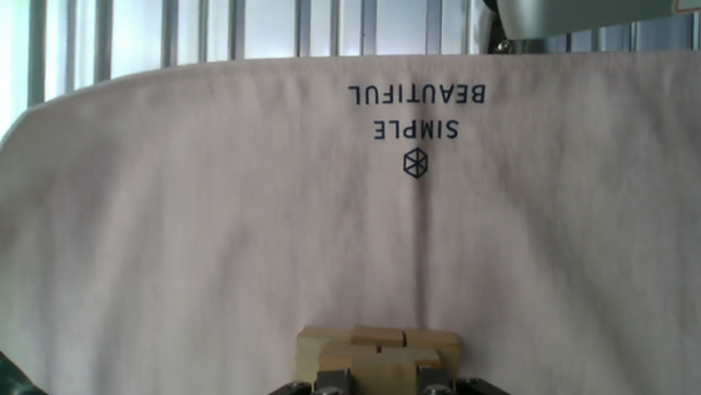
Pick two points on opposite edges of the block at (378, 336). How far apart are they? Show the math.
True span: about 3.0 cm
Edges: (351, 334), (403, 338)
Span in the image = sqrt((403 - 351)^2 + (338 - 334)^2) = 52 px
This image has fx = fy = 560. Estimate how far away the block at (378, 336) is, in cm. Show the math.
Distance from the camera = focal length * true span / span in the image = 560 * 3.0 / 52 = 32.3 cm
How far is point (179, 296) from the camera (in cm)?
34.3
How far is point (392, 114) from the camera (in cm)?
34.0
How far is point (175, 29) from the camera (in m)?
0.344
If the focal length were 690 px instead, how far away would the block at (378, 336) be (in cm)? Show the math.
Distance from the camera = focal length * true span / span in the image = 690 * 3.0 / 52 = 39.8 cm
